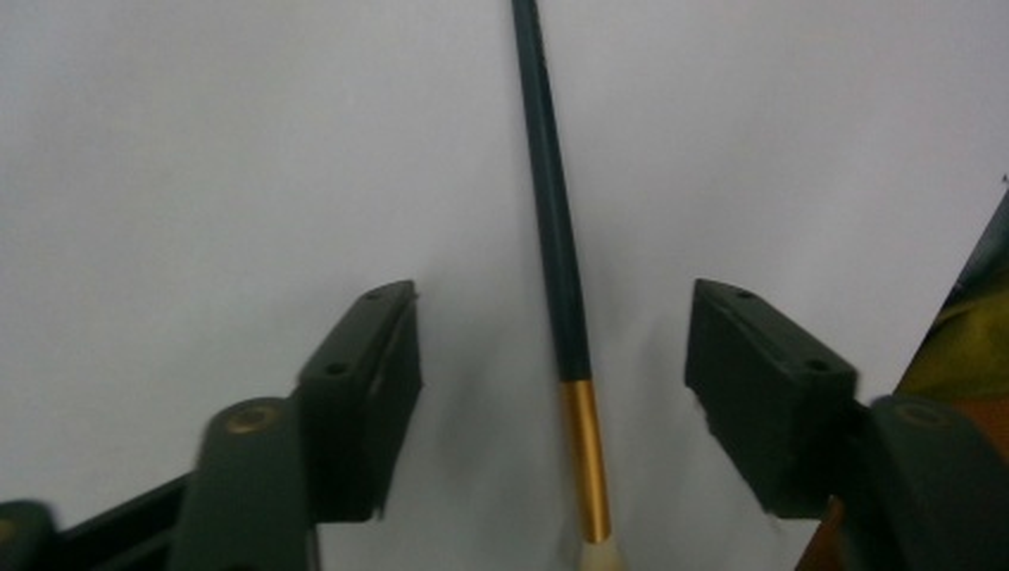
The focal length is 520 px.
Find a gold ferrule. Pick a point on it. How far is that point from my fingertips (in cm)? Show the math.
Where the fingertips would meet: at (552, 315), depth: about 11.2 cm
Gold ferrule: at (577, 391), depth: about 11.7 cm
Forward = object depth - fingertip depth = 11.7 - 11.2 = 0.5 cm
Right of the fingertips: about 0.6 cm
Down from the fingertips: about 1.7 cm
Distance = sqrt(forward^2 + right^2 + down^2) = sqrt(0.5^2 + 0.6^2 + 1.7^2) = 1.9 cm
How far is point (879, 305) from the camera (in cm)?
13.8
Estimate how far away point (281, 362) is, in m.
0.111
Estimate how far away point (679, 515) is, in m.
0.126
